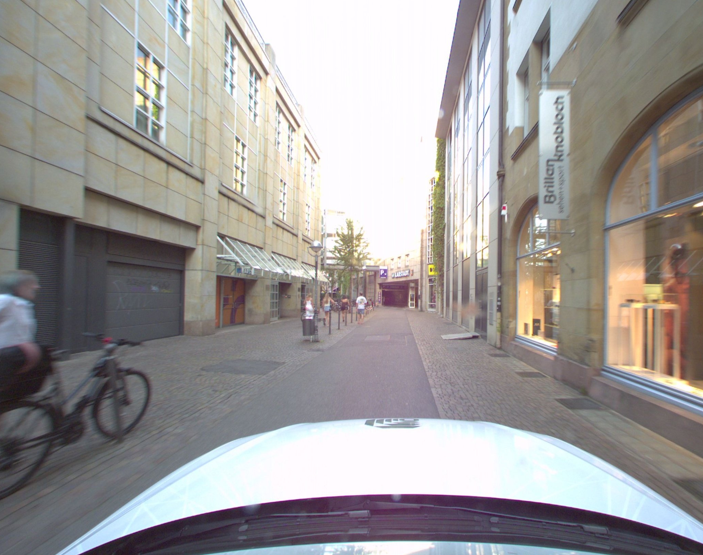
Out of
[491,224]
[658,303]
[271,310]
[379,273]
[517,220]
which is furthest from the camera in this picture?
[379,273]

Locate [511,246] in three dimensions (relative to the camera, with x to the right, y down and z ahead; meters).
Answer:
(4.39, -0.83, 8.63)

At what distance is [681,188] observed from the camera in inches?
163

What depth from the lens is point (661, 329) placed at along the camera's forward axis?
3844 mm

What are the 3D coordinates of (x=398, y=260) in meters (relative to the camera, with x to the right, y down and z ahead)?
(5.78, -2.00, 39.05)

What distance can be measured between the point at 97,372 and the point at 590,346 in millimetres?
6208

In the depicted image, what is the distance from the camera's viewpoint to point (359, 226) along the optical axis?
30.0 meters

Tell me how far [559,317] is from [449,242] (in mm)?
15152

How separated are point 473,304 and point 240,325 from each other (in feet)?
35.6

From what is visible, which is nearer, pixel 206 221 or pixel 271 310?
pixel 206 221

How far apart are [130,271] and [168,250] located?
5.05 feet

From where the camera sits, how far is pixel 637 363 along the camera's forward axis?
13.8ft

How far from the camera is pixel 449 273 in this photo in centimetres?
1987

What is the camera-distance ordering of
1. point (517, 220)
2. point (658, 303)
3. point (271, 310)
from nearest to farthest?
point (658, 303) < point (517, 220) < point (271, 310)

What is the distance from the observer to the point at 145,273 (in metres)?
10.9

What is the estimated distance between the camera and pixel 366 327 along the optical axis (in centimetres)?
1669

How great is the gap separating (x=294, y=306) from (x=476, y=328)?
44.9ft

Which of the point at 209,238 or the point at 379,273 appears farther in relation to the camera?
the point at 379,273

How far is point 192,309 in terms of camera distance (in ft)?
40.9

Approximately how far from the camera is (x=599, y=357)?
456 centimetres

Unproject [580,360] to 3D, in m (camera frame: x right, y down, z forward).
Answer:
(3.65, 1.30, 4.85)

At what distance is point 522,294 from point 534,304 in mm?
563

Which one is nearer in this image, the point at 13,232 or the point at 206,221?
the point at 13,232
